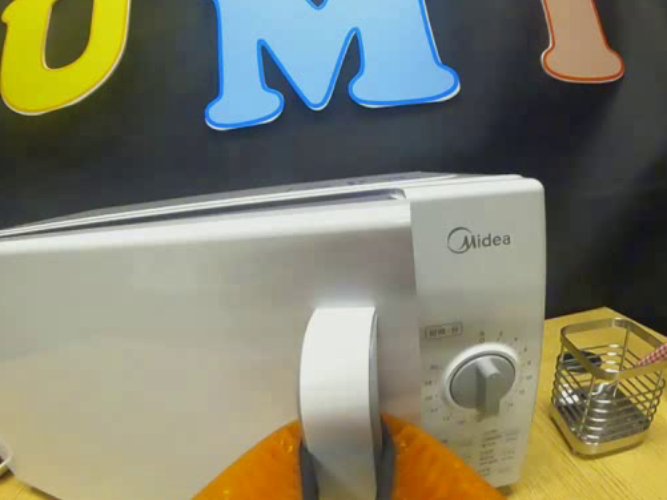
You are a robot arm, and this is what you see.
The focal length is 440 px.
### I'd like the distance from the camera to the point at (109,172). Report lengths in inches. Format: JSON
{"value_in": 22}

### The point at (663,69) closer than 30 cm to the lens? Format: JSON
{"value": false}

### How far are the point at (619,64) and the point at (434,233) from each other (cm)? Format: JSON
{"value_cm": 54}

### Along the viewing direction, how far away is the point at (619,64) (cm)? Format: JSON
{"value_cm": 47}

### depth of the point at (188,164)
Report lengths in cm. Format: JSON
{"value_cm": 55}

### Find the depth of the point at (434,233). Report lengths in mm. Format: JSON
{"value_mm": 199}

